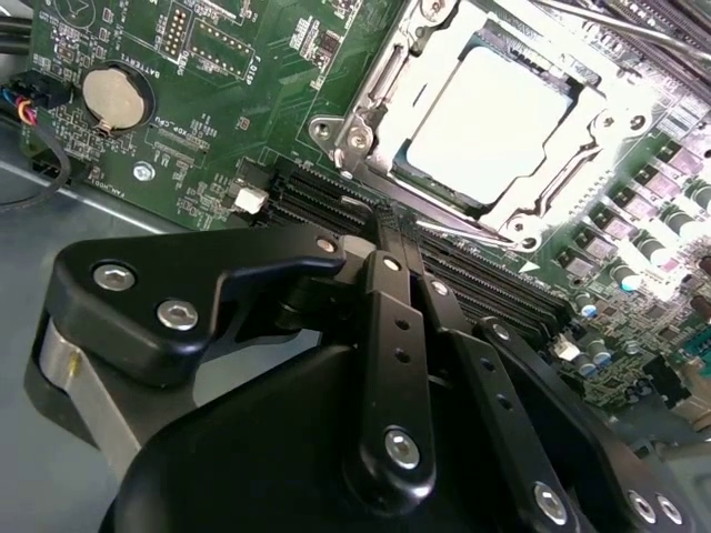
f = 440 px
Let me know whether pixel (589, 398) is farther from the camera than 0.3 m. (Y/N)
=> N
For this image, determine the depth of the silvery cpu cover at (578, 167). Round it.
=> The depth is 0.16 m.
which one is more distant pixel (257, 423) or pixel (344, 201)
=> Pixel (344, 201) is more distant.
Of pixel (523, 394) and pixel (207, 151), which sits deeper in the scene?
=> Pixel (207, 151) is more distant.
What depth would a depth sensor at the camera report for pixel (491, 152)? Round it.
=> Roughly 0.15 m.
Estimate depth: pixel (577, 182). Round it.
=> Around 0.16 m.
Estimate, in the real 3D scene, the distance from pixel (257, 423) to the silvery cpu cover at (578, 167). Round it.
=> Around 0.14 m.
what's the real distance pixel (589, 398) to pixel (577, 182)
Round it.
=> My estimate is 0.13 m.
